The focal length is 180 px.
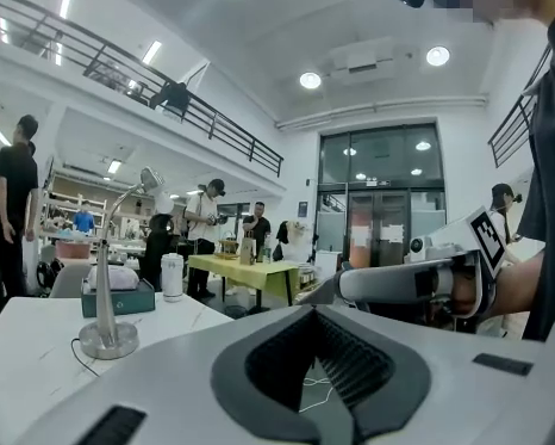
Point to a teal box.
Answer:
[122, 298]

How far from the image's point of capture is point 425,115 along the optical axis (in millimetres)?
3246

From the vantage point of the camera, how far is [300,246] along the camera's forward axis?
15.578 ft

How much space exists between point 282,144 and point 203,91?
116.00 inches

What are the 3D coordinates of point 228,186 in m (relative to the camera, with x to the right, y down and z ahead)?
(-1.353, -0.960, 4.887)

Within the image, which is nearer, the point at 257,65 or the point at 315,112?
the point at 257,65

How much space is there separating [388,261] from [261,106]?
5424mm

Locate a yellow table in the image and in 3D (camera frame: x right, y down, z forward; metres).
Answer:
[243,269], at (-0.311, 0.417, 1.624)

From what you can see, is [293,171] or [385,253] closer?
[385,253]

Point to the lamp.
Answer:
(107, 320)

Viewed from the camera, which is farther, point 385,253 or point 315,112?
point 315,112

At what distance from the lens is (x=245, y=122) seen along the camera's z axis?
173.55 inches

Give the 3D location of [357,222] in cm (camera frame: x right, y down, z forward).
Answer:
(206.2, 0.5, 433.9)

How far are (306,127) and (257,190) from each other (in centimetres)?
241.7

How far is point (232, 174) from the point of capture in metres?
3.94

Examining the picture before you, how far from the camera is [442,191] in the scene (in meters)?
3.18

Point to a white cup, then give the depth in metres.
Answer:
(173, 276), 0.665 metres

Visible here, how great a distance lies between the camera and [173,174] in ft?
13.68

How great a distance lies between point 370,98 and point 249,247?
5052 millimetres

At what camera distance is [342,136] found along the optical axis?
4.88 m

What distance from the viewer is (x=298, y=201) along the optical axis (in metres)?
5.11
